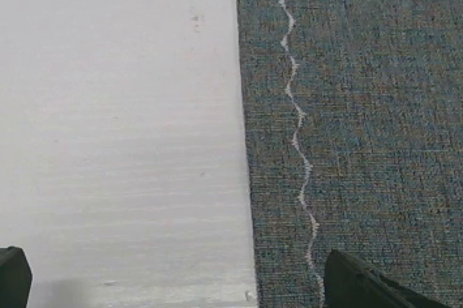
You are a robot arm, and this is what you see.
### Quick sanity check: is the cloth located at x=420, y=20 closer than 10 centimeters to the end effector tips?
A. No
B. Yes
A

